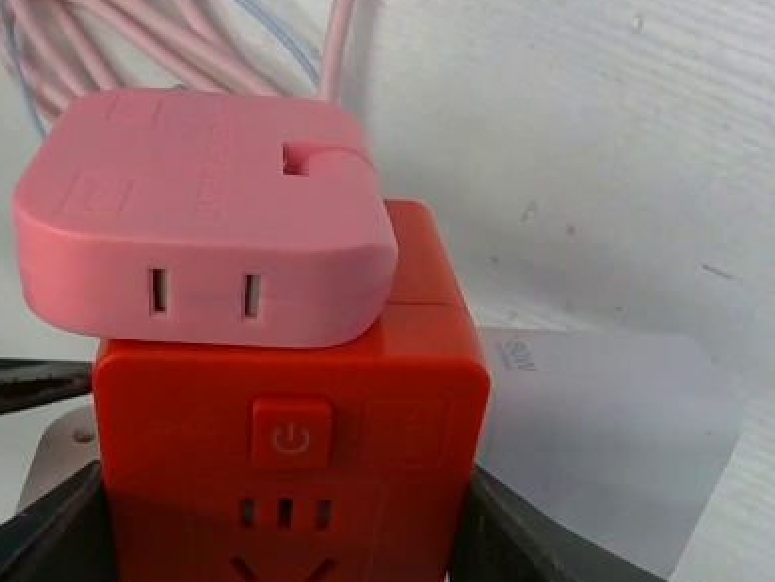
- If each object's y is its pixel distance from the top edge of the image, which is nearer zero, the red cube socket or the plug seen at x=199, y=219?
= the plug
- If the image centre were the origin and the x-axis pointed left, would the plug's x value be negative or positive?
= positive
